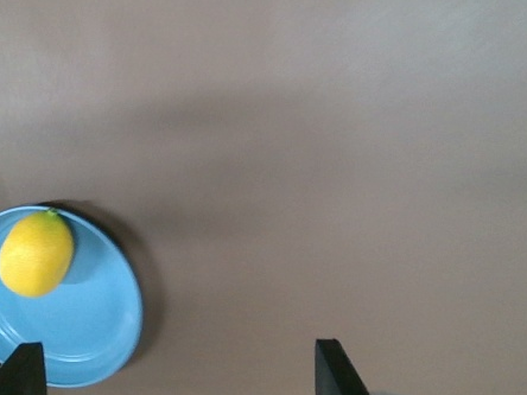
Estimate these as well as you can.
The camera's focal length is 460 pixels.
Question: Left or right: which direction should I push the lemon to widen its gap from the photo's centre line?
Answer: Left

Question: In which direction, left or right, would the blue plate @ <86, 323> travel across the frame if it were taken away from the middle?
Answer: Left

